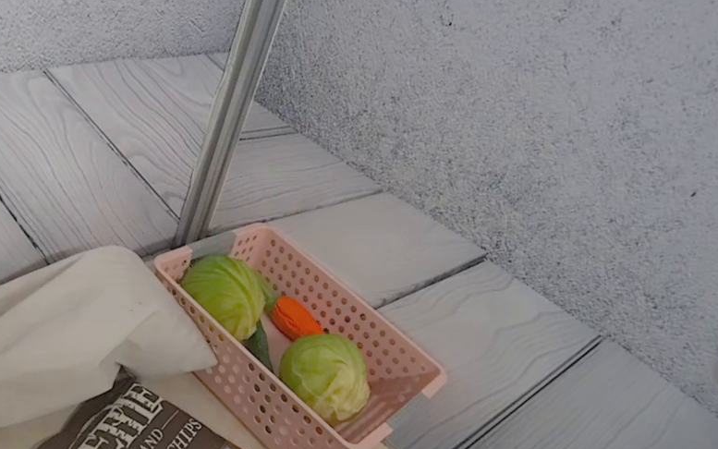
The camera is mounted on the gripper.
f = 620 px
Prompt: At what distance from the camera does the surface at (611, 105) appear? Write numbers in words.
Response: Six hundred sixty-four millimetres

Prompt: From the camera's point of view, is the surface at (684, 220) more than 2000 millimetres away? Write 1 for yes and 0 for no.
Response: 0

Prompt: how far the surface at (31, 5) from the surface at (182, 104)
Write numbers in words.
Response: Two hundred thirty-nine millimetres

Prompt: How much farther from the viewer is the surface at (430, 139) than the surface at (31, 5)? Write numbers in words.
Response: Two hundred thirty-four millimetres

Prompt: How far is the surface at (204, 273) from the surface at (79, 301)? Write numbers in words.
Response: One hundred sixty-two millimetres

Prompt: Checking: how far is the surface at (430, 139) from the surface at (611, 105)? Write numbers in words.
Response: One hundred sixty millimetres

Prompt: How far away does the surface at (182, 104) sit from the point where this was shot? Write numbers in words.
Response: Seven hundred twenty-five millimetres

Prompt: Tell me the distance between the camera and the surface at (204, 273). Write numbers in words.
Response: Six hundred fifty-six millimetres

